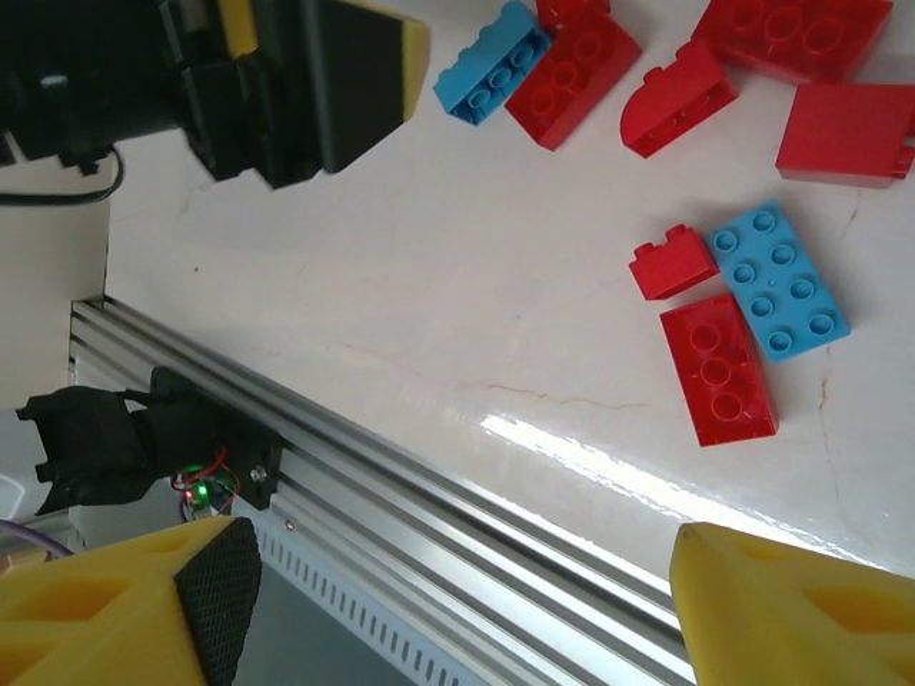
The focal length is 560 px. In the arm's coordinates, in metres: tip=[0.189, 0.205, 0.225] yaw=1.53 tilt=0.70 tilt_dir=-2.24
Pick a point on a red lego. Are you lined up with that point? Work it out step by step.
Red lego: at (718, 369)
Where the gripper would land if it went straight down: (703, 392)
Error right in the picture ≈ 0.006 m
Error up in the picture ≈ 0.011 m
Picture right, in the arm's axes = (cos(yaw), sin(yaw)) = (cos(1.53), sin(1.53)) = (0.041, 0.999)
Picture up, in the arm's axes = (-sin(yaw), cos(yaw)) = (-0.999, 0.041)
Move = error right · picture right + error up · picture up = 0.006 · (0.041, 0.999) + 0.011 · (-0.999, 0.041) = (-0.011, 0.006) m
Target = tip + move = (0.189, 0.205) + (-0.011, 0.006) = (0.178, 0.211) m
Distance to move = √((-0.011)² + 0.006²) = 0.013 m
Lined up (within 0.02 m)? 0.013 < 0.02, so yes
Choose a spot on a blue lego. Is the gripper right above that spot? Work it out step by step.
Blue lego: at (779, 279)
Where the gripper would land if it went straight down: (703, 392)
Error right in the picture ≈ 0.028 m
Error up in the picture ≈ 0.051 m
Picture right, in the arm's axes = (cos(yaw), sin(yaw)) = (cos(1.53), sin(1.53)) = (0.041, 0.999)
Picture up, in the arm's axes = (-sin(yaw), cos(yaw)) = (-0.999, 0.041)
Move = error right · picture right + error up · picture up = 0.028 · (0.041, 0.999) + 0.051 · (-0.999, 0.041) = (-0.050, 0.030) m
Target = tip + move = (0.189, 0.205) + (-0.050, 0.030) = (0.139, 0.235) m
Distance to move = √((-0.050)² + 0.030²) = 0.058 m
Lined up (within 0.02 m)? 0.058 ≥ 0.02, so no
